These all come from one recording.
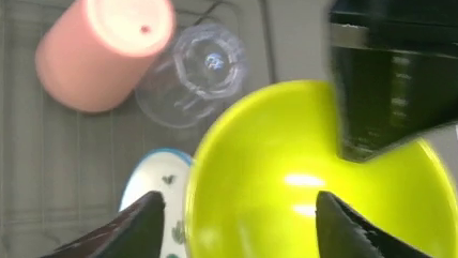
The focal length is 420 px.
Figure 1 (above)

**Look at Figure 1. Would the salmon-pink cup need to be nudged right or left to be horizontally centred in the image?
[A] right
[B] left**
A

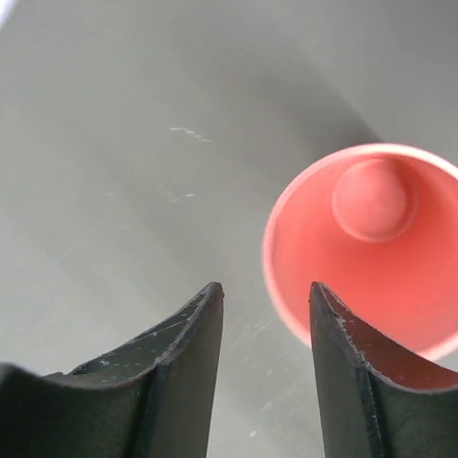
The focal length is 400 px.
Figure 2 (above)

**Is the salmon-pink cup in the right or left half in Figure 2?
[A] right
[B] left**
A

